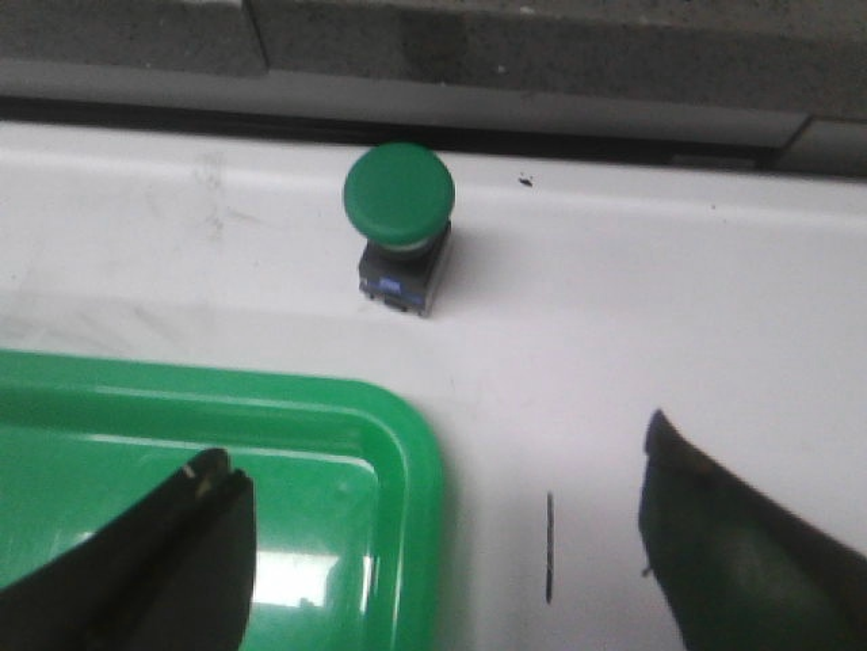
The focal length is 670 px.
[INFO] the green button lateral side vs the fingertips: Left.
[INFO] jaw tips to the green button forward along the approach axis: 13.2cm.
